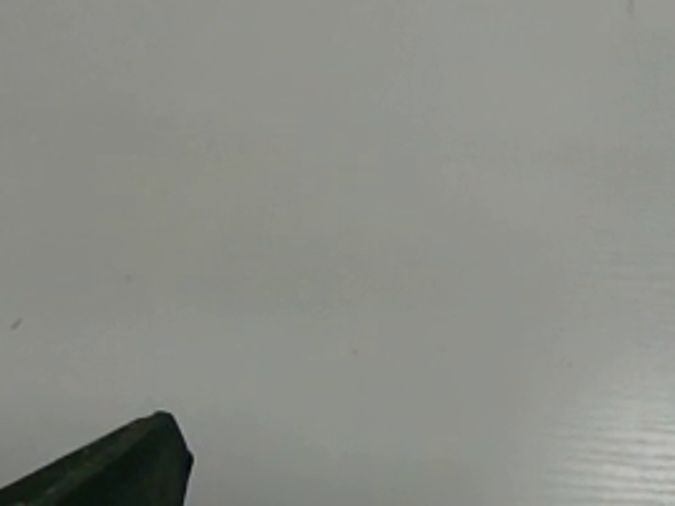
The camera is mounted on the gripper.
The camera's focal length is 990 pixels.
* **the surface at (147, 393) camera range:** 35.5 cm
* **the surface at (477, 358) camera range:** 34.5 cm
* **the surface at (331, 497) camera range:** 33.9 cm
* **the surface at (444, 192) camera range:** 36.0 cm
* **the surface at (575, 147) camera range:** 35.9 cm
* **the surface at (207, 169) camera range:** 37.1 cm
